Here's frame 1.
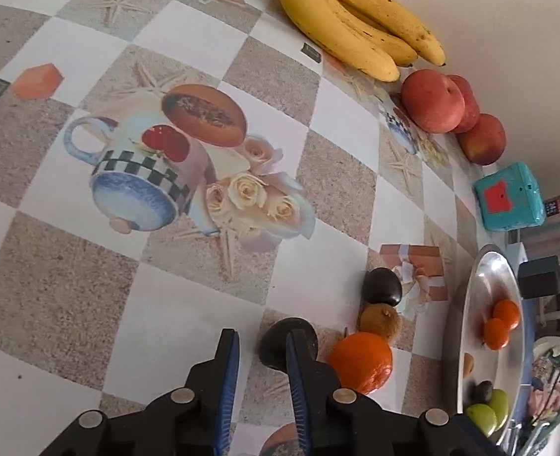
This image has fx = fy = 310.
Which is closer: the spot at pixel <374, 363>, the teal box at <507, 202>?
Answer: The spot at pixel <374, 363>.
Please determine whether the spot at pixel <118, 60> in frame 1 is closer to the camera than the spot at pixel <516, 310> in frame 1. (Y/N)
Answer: Y.
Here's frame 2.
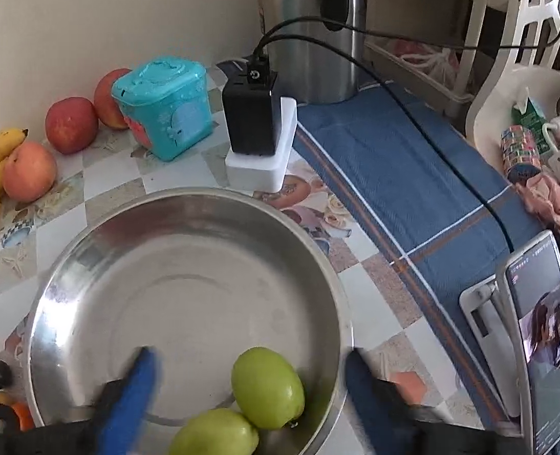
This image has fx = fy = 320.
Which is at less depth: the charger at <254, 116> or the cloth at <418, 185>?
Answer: The charger.
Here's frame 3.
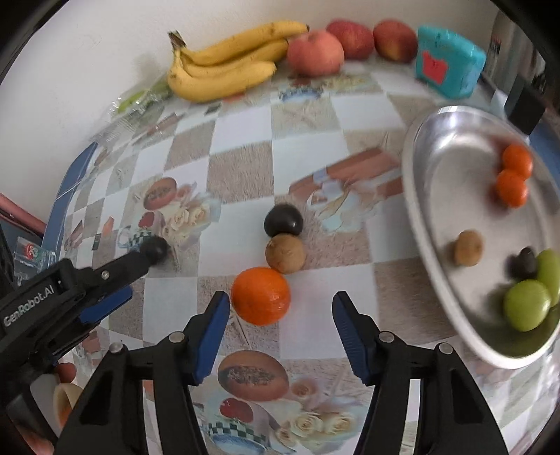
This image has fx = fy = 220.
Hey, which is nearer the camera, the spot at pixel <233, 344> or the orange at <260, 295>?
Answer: The orange at <260, 295>.
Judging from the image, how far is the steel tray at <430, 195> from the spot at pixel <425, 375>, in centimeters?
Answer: 13.4 centimetres.
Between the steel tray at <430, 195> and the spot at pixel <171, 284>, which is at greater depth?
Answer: The spot at pixel <171, 284>.
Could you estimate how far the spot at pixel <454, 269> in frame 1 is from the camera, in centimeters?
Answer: 26.8 centimetres.
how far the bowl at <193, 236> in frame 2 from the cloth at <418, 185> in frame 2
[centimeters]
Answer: 21.6 centimetres.
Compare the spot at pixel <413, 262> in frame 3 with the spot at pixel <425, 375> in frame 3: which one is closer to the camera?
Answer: The spot at pixel <425, 375> in frame 3.
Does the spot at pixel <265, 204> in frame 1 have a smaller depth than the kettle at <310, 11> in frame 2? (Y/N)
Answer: Y.
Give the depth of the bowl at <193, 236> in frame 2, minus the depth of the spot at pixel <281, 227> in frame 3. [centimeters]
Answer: 10.9 centimetres.
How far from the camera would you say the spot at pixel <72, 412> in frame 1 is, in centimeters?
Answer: 8.9 centimetres.
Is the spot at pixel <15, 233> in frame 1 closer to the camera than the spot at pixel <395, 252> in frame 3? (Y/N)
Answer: Y.
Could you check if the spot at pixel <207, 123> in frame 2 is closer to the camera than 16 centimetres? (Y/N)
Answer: N.
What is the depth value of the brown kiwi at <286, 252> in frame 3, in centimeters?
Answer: 12.9 centimetres.
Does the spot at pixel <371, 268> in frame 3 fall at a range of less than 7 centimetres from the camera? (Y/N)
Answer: N.
